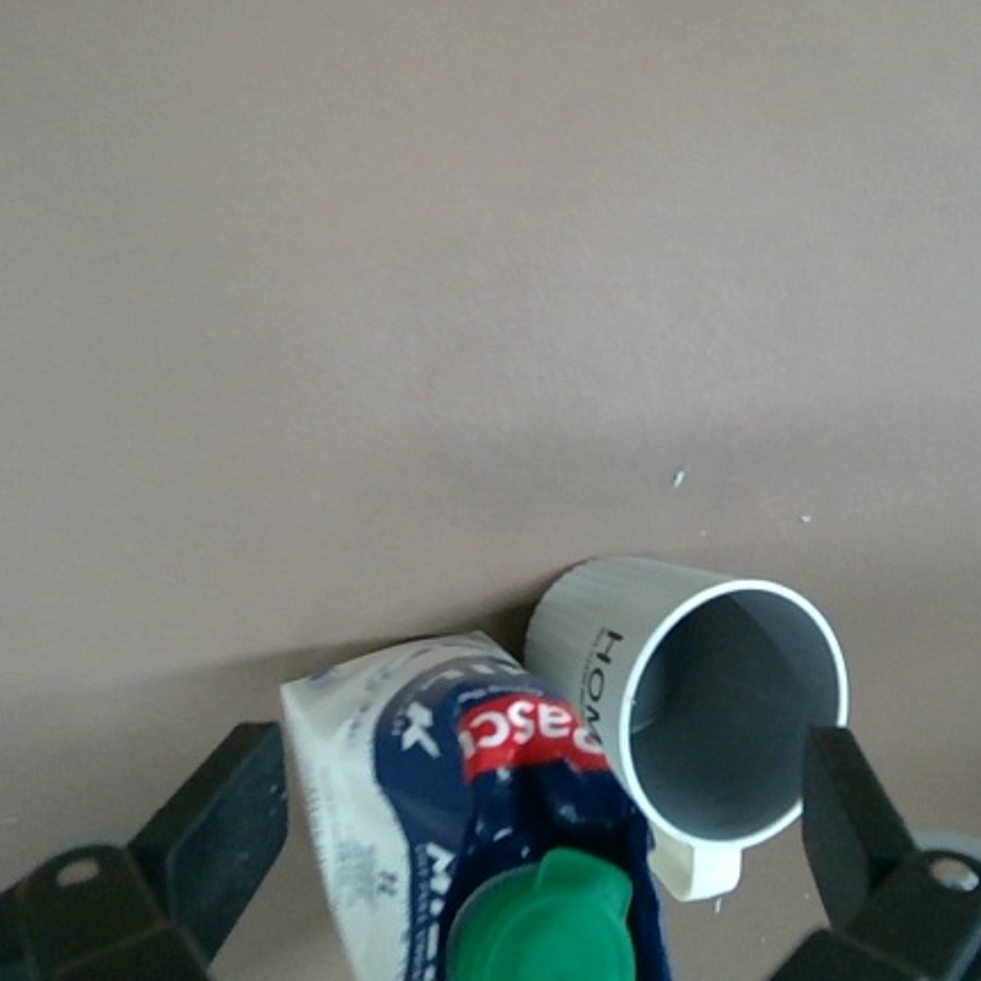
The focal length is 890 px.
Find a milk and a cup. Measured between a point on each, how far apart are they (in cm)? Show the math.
Milk: at (419, 765), depth ≈ 18.4 cm
Cup: at (715, 711), depth ≈ 32.4 cm
Difference in the image plane ≈ 8.6 cm
Depth difference = 32.4 - 18.4 = 14.0 cm
Total distance = √(difference in the image plane² + depth difference²) = √(8.6² + 14.0²) = 16.4 cm
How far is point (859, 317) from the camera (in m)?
0.401
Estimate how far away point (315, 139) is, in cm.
30.8
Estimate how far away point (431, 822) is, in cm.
17.1
